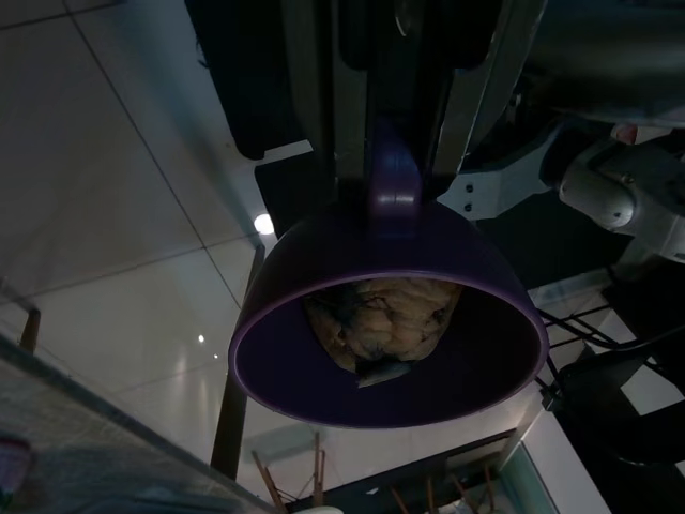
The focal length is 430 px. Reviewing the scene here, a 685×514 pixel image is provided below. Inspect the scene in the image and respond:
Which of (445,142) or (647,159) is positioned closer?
(445,142)

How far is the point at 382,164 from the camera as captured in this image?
80 mm

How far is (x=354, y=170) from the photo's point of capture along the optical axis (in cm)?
7.8

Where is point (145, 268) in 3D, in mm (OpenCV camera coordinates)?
(-486, 39, 1064)

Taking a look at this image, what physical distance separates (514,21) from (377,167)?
31 mm

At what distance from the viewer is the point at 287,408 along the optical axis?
0.138 metres

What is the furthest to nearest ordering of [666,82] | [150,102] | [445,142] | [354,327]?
1. [150,102]
2. [666,82]
3. [354,327]
4. [445,142]

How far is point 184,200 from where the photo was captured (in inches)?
38.95

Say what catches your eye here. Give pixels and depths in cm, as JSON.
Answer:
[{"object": "purple bowl", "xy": [390, 320], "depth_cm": 12.0}]

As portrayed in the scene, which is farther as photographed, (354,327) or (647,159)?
(647,159)

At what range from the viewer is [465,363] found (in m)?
0.147

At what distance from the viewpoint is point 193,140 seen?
0.917 meters

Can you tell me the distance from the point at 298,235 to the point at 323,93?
1.86 inches

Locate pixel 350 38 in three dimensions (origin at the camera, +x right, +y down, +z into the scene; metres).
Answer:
(0.001, -0.030, 0.061)

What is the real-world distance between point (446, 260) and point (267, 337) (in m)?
0.071

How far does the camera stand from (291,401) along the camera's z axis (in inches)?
5.40

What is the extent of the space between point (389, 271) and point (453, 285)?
0.045 meters

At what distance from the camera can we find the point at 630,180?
0.290 meters
